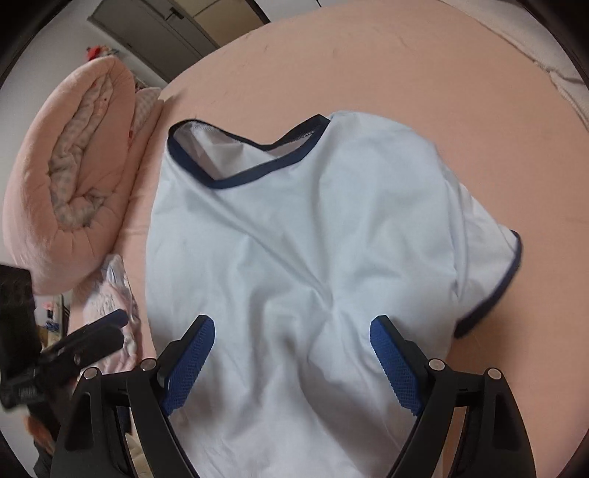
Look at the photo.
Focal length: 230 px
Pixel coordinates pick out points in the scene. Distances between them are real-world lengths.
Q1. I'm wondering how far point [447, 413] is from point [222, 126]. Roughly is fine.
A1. 46 centimeters

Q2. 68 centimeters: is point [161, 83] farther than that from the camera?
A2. Yes

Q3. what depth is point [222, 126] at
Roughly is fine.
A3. 35 centimeters

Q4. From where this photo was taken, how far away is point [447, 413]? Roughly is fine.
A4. 5 centimeters

